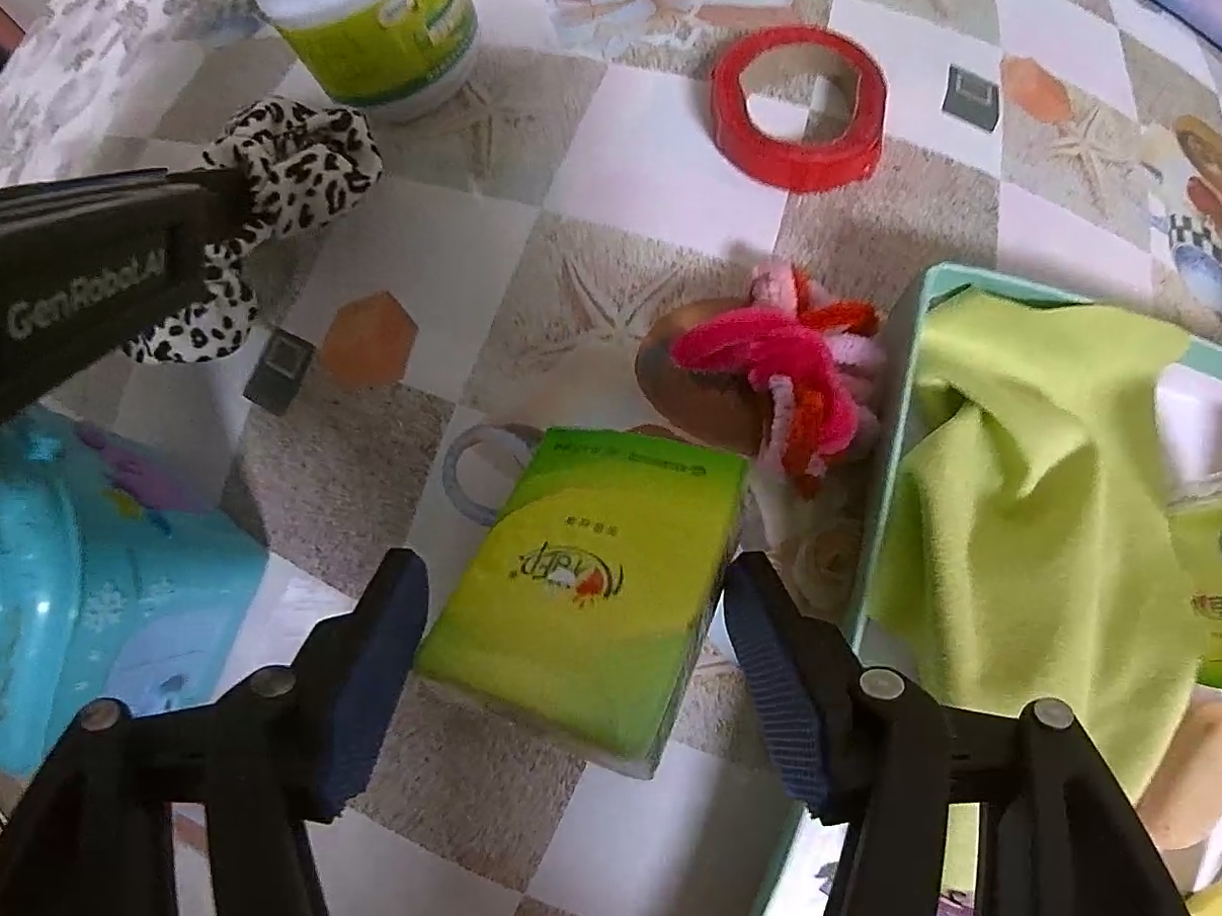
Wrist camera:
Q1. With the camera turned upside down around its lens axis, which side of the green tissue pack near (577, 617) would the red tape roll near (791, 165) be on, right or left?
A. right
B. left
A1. B.

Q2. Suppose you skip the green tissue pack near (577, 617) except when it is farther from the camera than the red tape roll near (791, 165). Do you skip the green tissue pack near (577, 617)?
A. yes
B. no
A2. A.

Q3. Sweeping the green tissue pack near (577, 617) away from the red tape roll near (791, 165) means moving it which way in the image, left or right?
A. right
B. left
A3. B.

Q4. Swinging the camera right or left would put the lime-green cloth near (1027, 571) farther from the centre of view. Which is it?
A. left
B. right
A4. A.

